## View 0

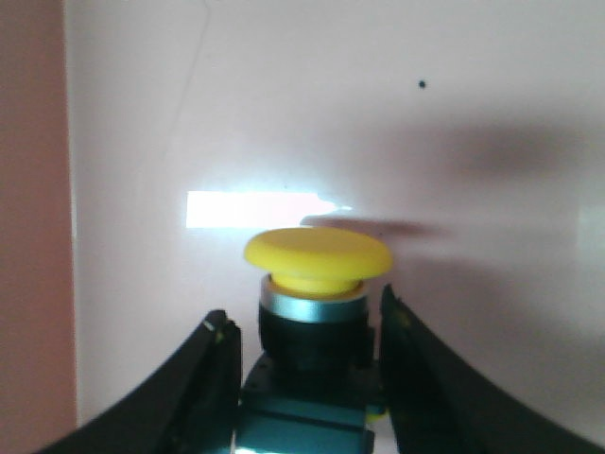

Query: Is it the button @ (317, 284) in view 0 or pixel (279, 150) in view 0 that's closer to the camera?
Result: button @ (317, 284) in view 0
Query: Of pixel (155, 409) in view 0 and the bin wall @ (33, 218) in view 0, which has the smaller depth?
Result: pixel (155, 409) in view 0
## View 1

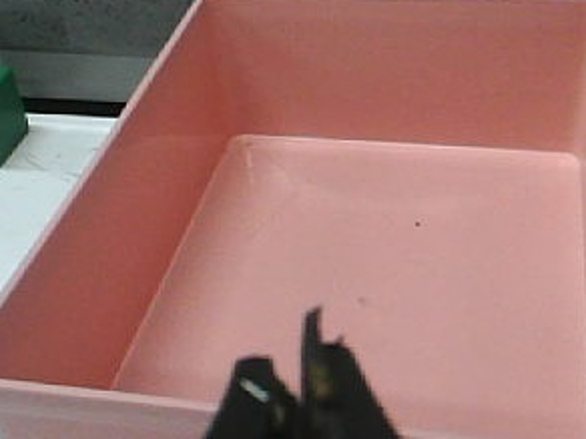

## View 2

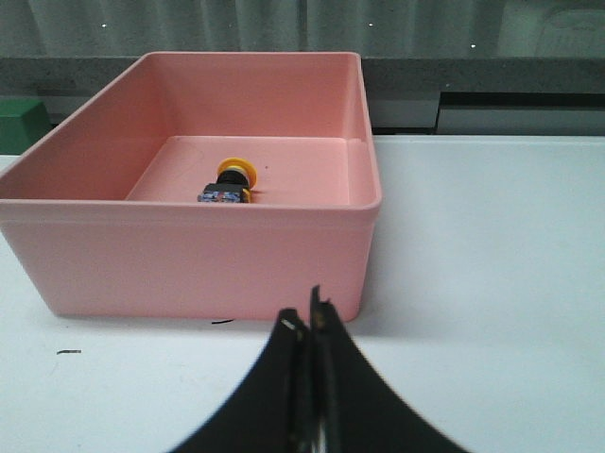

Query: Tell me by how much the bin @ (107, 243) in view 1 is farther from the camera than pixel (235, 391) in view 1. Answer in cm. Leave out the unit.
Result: 35.7
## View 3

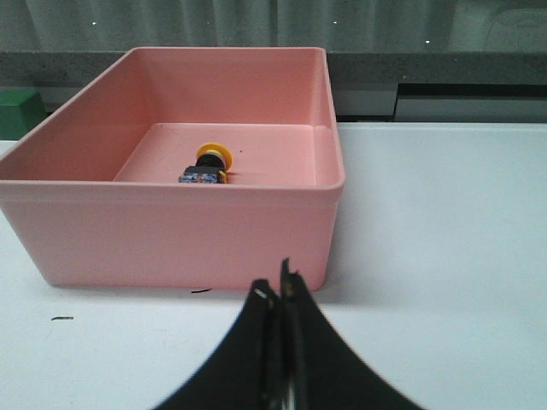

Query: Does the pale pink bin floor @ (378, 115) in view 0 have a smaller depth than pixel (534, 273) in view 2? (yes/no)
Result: Yes.
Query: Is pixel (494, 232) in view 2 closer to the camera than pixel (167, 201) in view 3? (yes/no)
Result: No.
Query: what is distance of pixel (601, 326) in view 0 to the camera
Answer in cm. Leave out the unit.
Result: 15.6
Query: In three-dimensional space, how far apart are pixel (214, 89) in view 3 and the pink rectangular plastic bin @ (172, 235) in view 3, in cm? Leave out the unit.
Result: 30.4
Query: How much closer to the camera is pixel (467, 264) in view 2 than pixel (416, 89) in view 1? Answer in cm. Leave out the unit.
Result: 21.6
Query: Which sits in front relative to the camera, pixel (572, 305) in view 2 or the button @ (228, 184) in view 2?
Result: pixel (572, 305) in view 2
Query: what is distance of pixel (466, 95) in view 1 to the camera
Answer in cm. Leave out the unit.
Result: 58.4
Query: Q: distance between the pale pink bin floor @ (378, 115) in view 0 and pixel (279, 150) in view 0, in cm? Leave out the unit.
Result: 3.7
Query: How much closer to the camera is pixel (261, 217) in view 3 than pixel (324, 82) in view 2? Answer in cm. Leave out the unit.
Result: 25.3
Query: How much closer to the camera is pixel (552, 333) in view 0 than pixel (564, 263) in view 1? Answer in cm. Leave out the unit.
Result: 36.0
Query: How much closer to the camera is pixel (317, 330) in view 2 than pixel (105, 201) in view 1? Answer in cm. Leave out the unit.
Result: 35.6
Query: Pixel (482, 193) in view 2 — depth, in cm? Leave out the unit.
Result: 46.1
